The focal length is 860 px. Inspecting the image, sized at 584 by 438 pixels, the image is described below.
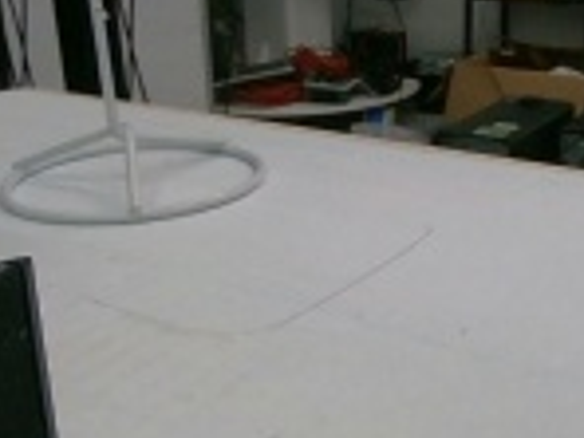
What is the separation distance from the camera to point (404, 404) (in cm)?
24.5

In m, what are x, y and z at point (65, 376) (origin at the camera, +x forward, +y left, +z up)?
(0.272, 0.070, -0.049)

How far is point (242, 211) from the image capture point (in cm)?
41.5

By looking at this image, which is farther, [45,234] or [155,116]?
[155,116]

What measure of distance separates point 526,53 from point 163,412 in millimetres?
2759

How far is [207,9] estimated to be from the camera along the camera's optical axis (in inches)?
109.90

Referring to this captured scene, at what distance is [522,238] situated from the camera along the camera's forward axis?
0.361 meters

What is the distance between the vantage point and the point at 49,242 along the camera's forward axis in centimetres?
38.9

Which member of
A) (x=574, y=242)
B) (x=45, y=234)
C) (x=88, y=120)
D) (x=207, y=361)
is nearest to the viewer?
(x=207, y=361)

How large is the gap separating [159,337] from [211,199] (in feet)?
0.458

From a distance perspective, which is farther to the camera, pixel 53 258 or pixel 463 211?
pixel 463 211

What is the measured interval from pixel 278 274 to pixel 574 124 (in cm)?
158.0

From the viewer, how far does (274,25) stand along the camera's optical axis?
3075 millimetres

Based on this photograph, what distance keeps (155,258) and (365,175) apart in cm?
14.2

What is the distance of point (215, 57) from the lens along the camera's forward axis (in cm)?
292.5

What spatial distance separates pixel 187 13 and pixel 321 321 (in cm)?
229.7

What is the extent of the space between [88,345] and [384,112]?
2788 mm

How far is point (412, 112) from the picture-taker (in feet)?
10.328

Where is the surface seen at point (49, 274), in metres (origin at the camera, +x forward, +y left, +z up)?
(0.353, 0.097, -0.023)

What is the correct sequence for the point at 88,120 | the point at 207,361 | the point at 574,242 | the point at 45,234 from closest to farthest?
1. the point at 207,361
2. the point at 574,242
3. the point at 45,234
4. the point at 88,120

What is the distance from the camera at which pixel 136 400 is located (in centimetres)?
25.7

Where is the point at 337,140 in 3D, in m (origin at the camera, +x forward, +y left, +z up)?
(0.534, -0.029, 0.049)
